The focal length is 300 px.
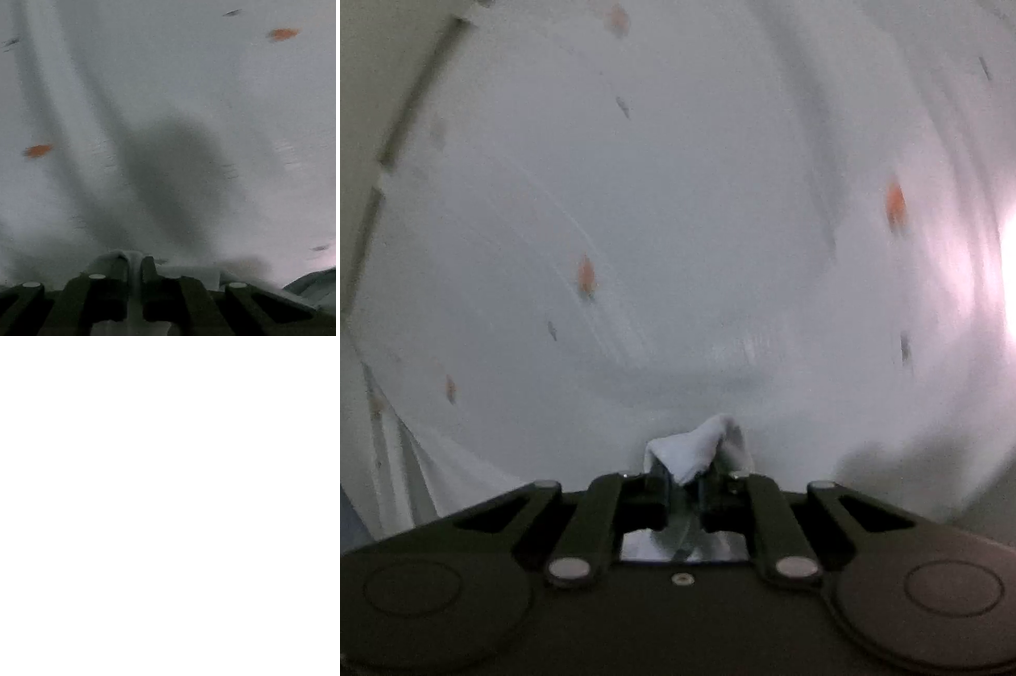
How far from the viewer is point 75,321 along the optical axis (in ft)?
0.212

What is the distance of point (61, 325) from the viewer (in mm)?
62

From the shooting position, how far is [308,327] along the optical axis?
0.209 ft

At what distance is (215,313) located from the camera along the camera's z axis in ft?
0.238

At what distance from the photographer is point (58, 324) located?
6.2cm

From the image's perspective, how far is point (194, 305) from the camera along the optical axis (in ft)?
0.255

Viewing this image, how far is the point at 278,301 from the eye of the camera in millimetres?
83
